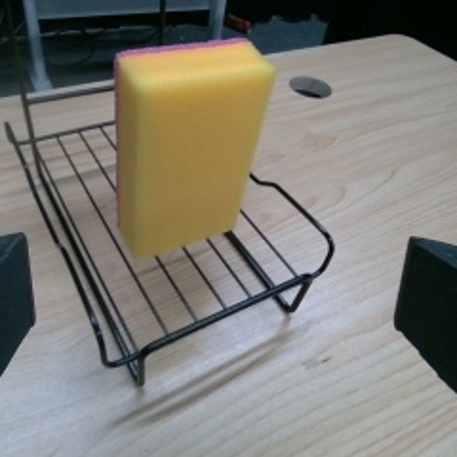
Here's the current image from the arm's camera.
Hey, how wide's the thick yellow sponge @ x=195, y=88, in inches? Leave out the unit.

2.7

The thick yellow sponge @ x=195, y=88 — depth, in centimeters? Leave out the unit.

17.4

